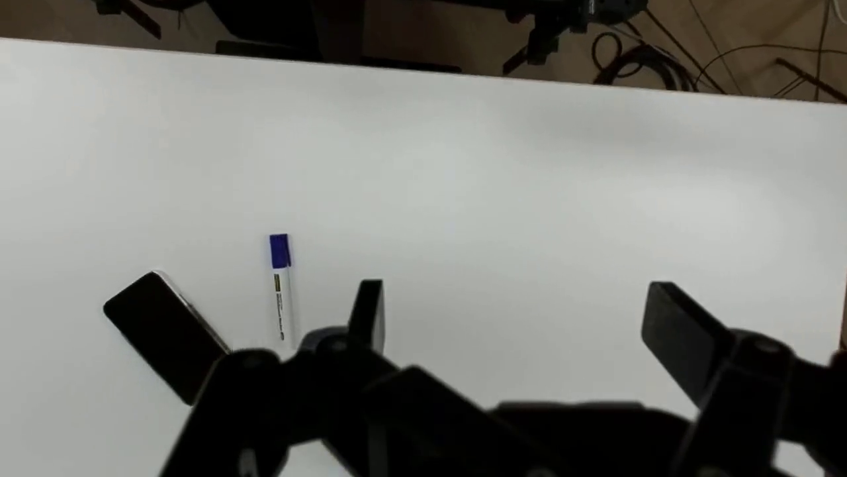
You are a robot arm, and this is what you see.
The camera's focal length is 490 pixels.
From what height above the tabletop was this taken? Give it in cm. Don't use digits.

Fifty-six centimetres

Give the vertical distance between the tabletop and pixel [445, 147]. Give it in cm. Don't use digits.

Zero centimetres

